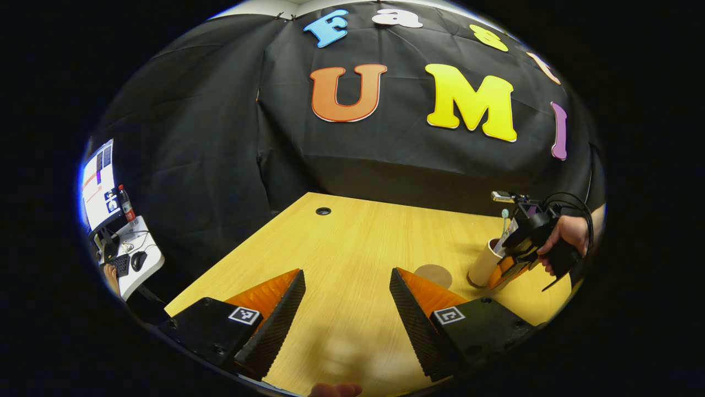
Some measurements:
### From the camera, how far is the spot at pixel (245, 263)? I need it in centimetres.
31.9

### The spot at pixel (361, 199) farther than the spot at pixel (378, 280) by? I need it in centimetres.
34.8

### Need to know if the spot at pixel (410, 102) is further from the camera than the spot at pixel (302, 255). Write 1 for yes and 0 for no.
1

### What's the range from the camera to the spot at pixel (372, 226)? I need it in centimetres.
48.6

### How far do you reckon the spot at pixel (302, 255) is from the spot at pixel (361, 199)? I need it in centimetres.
35.9

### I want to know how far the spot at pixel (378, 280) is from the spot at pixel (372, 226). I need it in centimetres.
19.9

